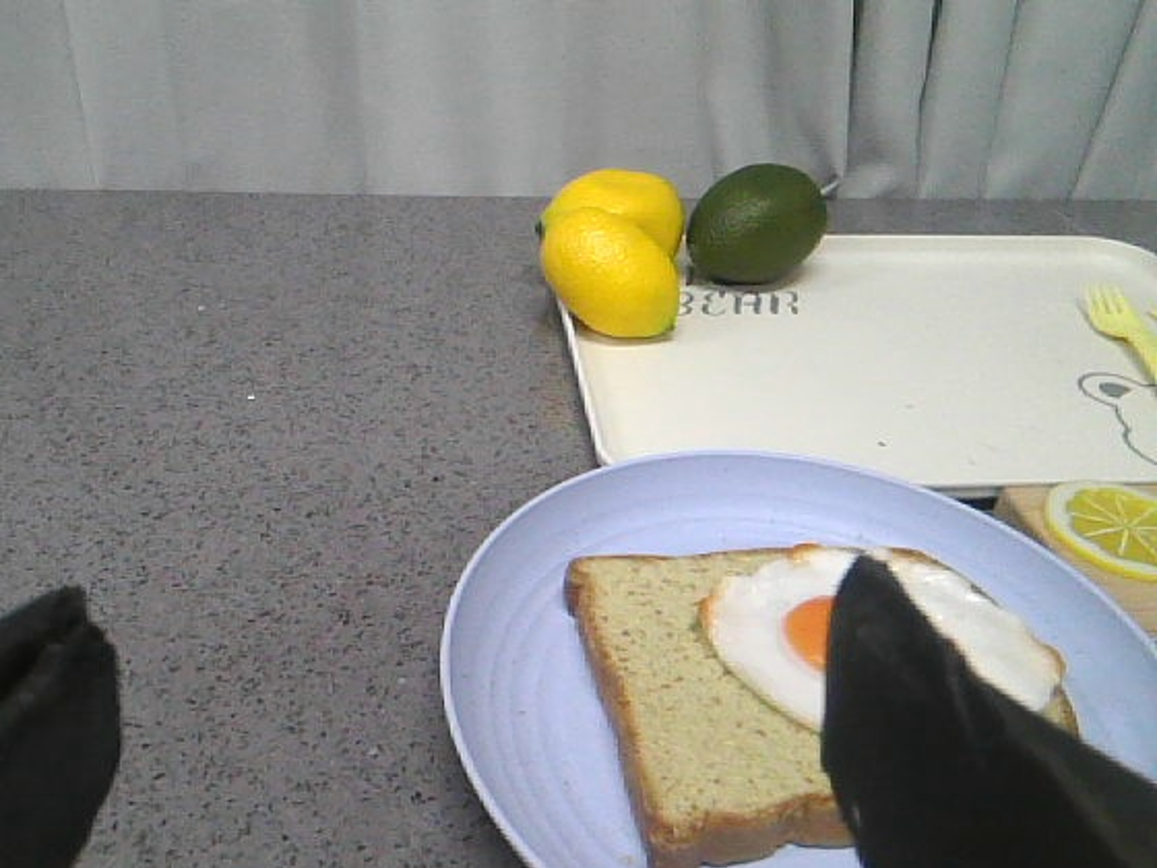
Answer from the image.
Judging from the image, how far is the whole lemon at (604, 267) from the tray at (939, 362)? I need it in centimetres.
It comes to 18.3 centimetres.

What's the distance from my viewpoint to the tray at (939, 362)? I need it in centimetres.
That's 53.1 centimetres.

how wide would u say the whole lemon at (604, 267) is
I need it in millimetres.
Around 53 millimetres, I'd say.

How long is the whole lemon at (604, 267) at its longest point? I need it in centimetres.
It's 8.4 centimetres long.

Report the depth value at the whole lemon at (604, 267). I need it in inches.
It's roughly 20.2 inches from the lens.

